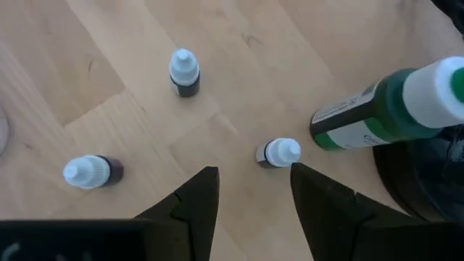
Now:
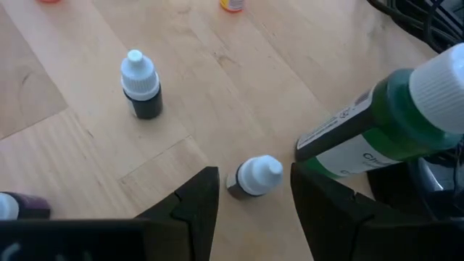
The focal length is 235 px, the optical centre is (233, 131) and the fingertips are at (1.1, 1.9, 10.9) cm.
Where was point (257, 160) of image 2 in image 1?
[280, 141]
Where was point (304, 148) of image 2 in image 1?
[317, 124]
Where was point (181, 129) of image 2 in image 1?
[215, 105]
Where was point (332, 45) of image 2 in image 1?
[356, 20]
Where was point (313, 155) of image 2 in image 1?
[325, 131]
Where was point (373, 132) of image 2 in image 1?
[372, 120]
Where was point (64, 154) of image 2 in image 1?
[127, 126]
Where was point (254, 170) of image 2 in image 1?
[278, 150]
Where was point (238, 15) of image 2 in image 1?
out of view
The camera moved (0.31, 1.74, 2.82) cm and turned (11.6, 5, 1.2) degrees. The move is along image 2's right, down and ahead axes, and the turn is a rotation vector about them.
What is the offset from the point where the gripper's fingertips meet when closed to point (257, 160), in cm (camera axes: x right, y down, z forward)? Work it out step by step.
In image 1: (280, 141)
Lens distortion: small
Without the rotation = (280, 141) rotated by (-11.6, -5, -1.2) degrees = (261, 188)
Disparity in y = 188 − 160 = 28 px
Pixels from centre = 188 − 131 = 57 px
Depth = (focal length × move down − pixels from centre × move ahead) / disparity = (235 × 1.74 − 57 × 2.82) / 28 = (408.9 − 160.74) / 28 = 248.16 / 28 = 8.9 cm
Right of the camera = (x − centre x) × depth / focal length = (257 − 233) × 8.9 / 235 = 0.9 cm
Down from the camera = (y − centre y) × depth / focal length = (160 − 131) × 8.9 / 235 = 1.1 cm
Offset = (right, down, depth) − fingertips = (0.9, 1.1, 8.9) − (1.1, 1.9, 10.9) = (-0.2, -0.8, -2.0) cm
Between the fingers? maybe
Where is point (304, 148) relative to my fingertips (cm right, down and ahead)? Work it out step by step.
In image 1: (317, 124)
Lens distortion: small
Without the rotation = (317, 124) rotated by (-11.6, -5, -1.2) degrees = (296, 170)
Disparity in y = 170 − 148 = 22 px
Pixels from centre = 170 − 131 = 39 px
Depth = (focal length × move down − pixels from centre × move ahead) / disparity = (235 × 1.74 − 39 × 2.82) / 22 = (408.9 − 109.98) / 22 = 298.92 / 22 = 13.6 cm
Right of the camera = (x − centre x) × depth / focal length = (304 − 233) × 13.6 / 235 = 4.1 cm
Down from the camera = (y − centre y) × depth / focal length = (148 − 131) × 13.6 / 235 = 1.0 cm
Offset = (right, down, depth) − fingertips = (4.1, 1.0, 13.6) − (1.1, 1.9, 10.9) = (3.0, -0.9, 2.7) cm
Between the fingers? no
